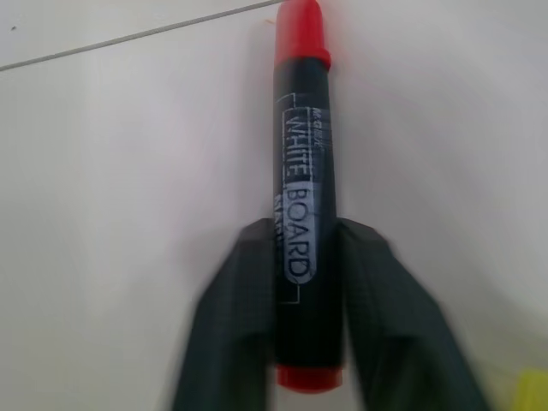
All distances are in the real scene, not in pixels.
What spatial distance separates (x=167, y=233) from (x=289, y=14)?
0.079 m

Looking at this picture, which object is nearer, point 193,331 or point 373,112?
point 193,331

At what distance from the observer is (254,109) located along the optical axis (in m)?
0.116

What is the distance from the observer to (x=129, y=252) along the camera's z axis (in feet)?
0.336

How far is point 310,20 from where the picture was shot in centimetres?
10.6

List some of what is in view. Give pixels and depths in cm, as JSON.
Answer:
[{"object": "red marker", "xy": [305, 197], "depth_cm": 8.7}]

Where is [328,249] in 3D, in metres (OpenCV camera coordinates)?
(0.014, 0.011, 0.084)

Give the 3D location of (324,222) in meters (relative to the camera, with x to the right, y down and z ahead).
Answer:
(0.014, 0.004, 0.086)

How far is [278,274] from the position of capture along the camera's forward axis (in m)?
0.083

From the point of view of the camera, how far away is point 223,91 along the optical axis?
0.395 ft

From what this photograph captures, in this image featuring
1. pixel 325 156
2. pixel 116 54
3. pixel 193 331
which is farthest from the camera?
pixel 116 54

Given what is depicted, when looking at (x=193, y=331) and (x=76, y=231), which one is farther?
(x=76, y=231)

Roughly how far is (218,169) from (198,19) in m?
0.070

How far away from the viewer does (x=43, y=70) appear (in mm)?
134

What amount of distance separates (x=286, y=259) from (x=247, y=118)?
0.055 metres

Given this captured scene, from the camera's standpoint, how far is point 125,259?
10.1 centimetres

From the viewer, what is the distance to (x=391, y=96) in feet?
0.369
